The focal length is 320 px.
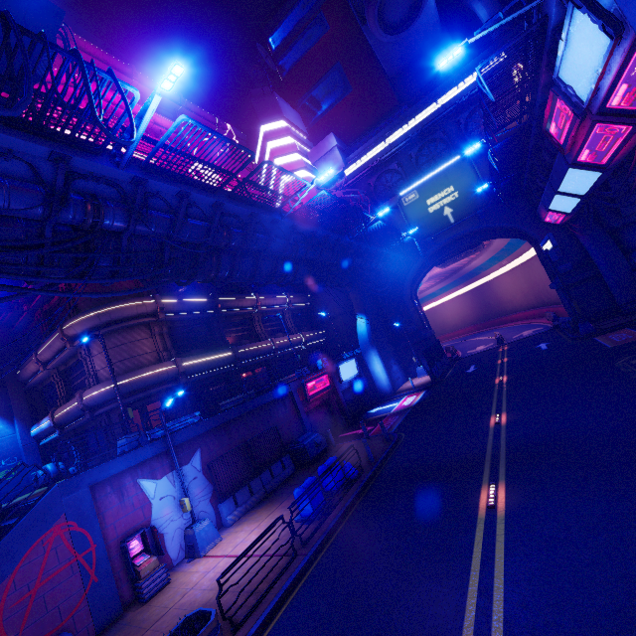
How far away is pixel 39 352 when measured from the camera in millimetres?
22516

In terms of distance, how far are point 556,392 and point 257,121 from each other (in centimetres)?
4317

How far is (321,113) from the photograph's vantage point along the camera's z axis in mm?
48156

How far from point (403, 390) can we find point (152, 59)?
7219 cm

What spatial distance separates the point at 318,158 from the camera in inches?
1593

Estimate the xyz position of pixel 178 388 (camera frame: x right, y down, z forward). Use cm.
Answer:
(-939, 471, 2139)

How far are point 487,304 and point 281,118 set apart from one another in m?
44.1

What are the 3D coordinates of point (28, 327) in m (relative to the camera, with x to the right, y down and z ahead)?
(-23.70, 0.77, 26.02)

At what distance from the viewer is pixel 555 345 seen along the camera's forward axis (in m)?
24.1

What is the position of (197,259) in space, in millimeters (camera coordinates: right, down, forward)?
(-4888, -2354, 12875)

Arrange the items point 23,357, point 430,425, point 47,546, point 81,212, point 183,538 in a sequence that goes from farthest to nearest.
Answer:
point 23,357, point 430,425, point 183,538, point 47,546, point 81,212

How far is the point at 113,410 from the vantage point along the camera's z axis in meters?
20.2

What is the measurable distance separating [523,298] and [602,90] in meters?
42.1

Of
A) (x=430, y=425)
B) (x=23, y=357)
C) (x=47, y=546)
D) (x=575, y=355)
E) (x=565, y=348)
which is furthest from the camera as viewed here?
(x=23, y=357)

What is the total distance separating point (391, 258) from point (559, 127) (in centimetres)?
1923

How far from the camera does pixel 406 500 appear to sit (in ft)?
34.9

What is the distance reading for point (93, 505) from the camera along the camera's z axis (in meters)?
10.8

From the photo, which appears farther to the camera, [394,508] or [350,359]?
[350,359]

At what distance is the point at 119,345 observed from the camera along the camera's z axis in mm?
20594

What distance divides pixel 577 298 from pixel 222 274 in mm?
29090

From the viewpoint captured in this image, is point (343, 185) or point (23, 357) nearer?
point (23, 357)

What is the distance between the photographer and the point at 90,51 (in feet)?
86.7

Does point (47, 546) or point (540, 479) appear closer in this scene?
point (540, 479)
